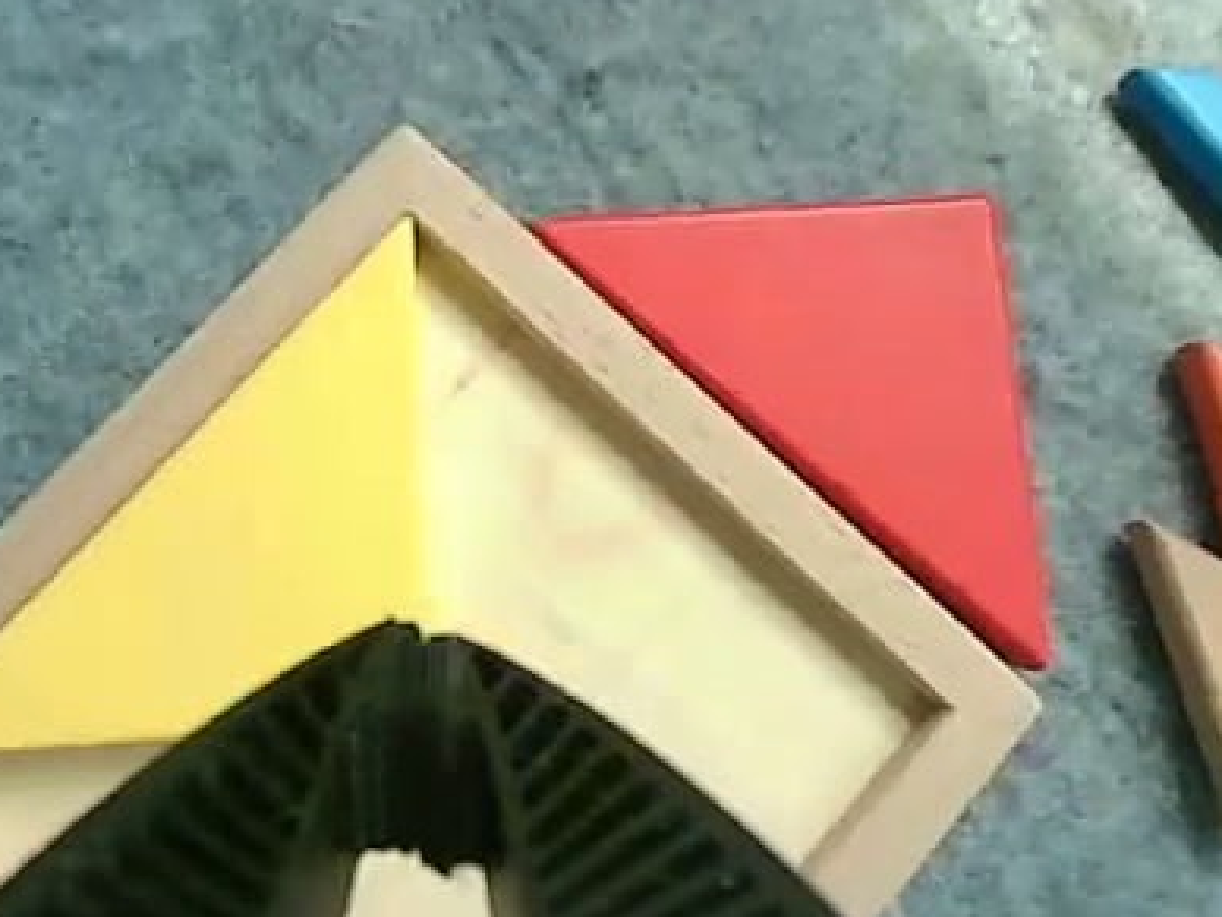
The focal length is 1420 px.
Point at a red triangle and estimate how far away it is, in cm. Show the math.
Location: (861, 363)
Edge pixels: (779, 453), (997, 209)
Size in pixels = sqrt((997 - 779)**2 + (453 - 209)**2) = 327 px
True size ~ 5.0 cm
Distance from the camera = focal length * true size / size in pixels = 1420 * 5.0 / 327 = 21.7 cm
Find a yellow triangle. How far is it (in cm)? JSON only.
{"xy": [215, 565], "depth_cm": 18.8}
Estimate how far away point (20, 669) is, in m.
0.184
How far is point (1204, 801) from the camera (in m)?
0.206
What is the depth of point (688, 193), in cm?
21.3
